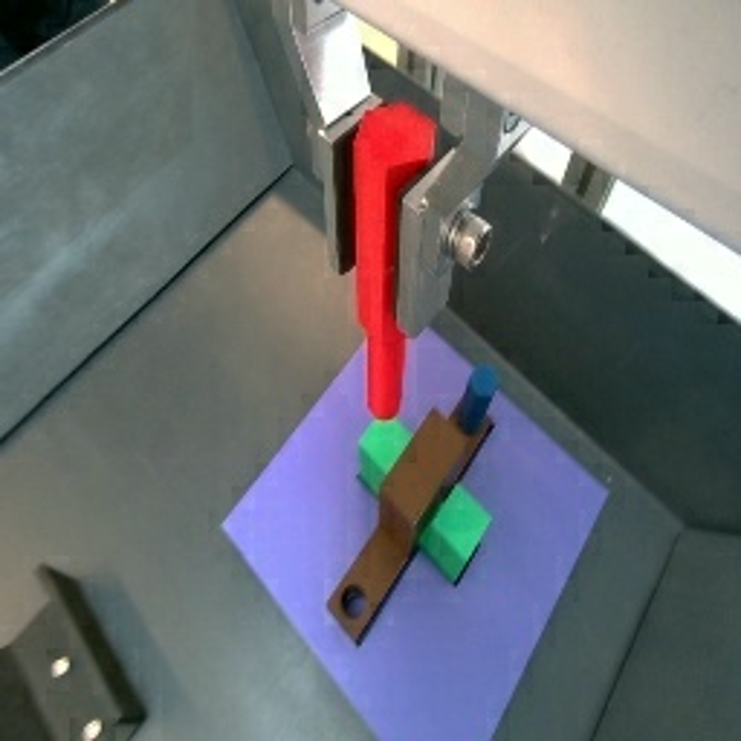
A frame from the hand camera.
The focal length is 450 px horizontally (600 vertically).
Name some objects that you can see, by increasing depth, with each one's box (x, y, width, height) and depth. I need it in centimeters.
- brown bracket: [327, 411, 165, 232], 30.7 cm
- green block: [359, 420, 133, 162], 31.4 cm
- purple square sheet: [223, 330, 385, 411], 33.2 cm
- blue peg: [457, 365, 41, 69], 34.2 cm
- black metal bracket: [0, 567, 145, 174], 37.2 cm

